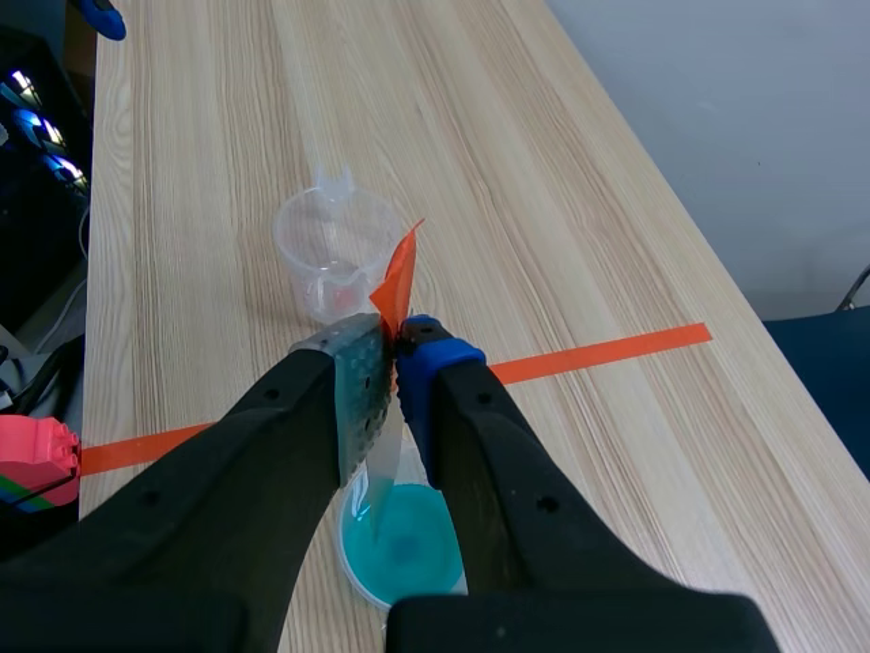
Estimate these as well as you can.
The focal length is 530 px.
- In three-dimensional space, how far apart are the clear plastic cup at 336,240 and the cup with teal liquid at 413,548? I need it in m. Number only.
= 0.283
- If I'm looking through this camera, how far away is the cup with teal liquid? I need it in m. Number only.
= 0.363
